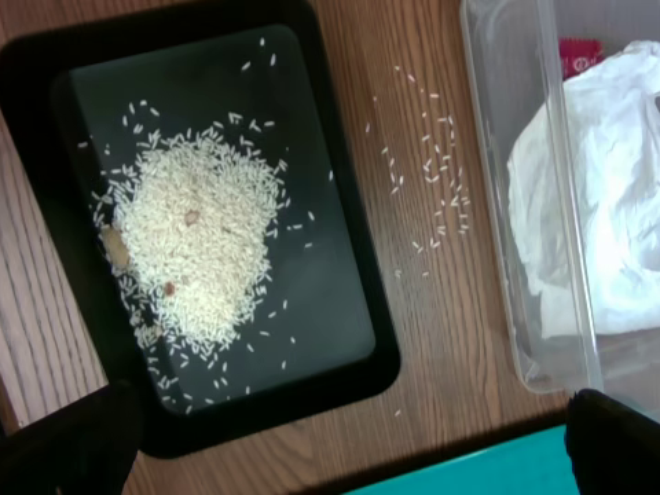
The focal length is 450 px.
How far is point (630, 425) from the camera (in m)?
0.076
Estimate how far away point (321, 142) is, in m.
0.316
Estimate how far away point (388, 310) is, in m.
0.344
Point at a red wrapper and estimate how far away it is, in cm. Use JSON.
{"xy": [579, 50], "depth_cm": 29.2}
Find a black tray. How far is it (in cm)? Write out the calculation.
Location: (164, 57)
Edges: (60, 256), (355, 183)
Size in pixels = √((355 − 60)² + (256 − 183)²) = 304 px
Physical size ≈ 20.7 cm
Distance = focal length × physical size / size in pixels = 450 × 20.7 / 304 = 30.6 cm
